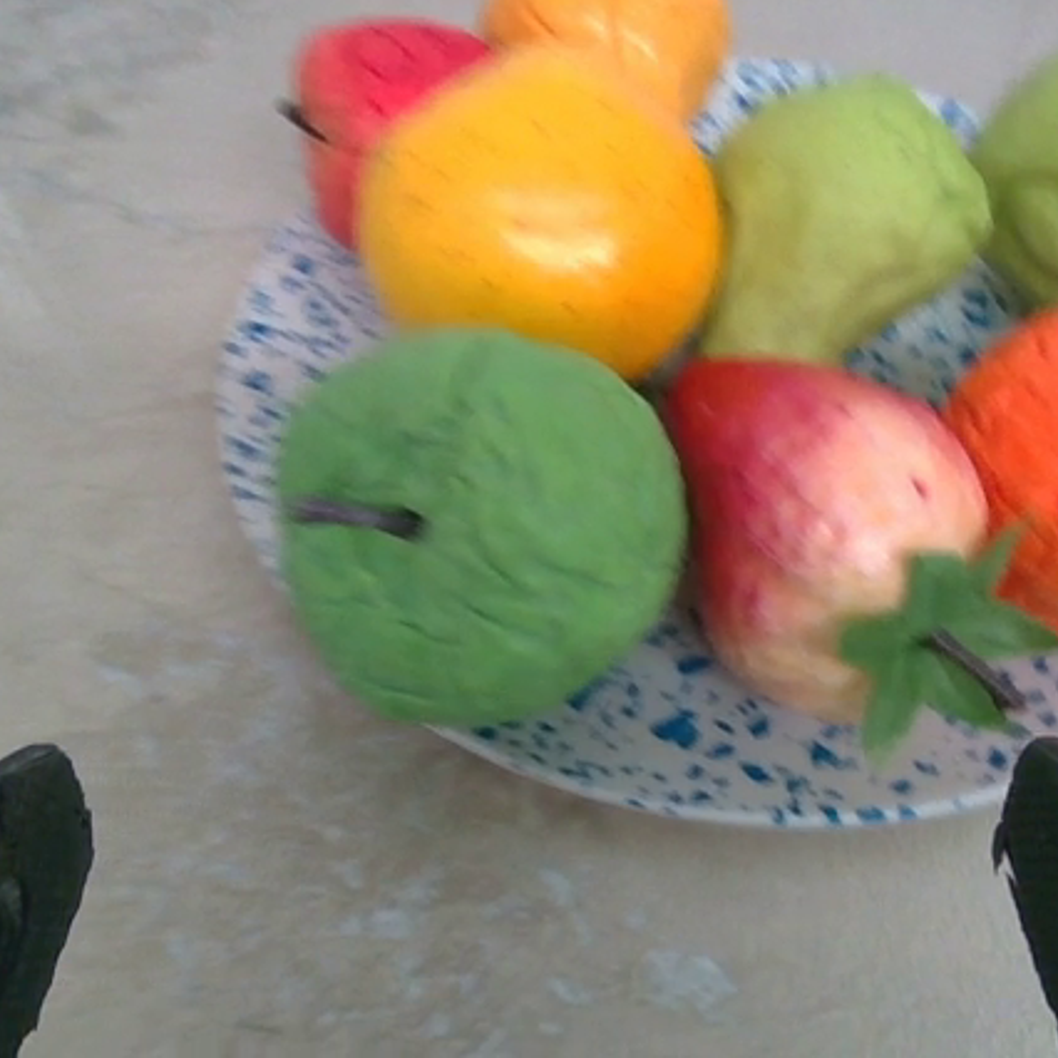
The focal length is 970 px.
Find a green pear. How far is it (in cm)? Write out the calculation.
Pixel: (850, 194)
Edges: (725, 210), (988, 228)
Apparent span = sqrt((988 - 725)^2 + (228 - 210)^2) = 264 px
Physical span: about 5.7 cm
Distance from the camera = focal length * physical span / apparent span = 970 * 5.7 / 264 = 20.9 cm
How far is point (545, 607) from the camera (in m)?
0.141
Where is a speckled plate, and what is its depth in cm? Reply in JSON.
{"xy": [664, 736], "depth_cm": 18.2}
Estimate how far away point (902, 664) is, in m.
0.153
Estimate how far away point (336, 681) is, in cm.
20.1
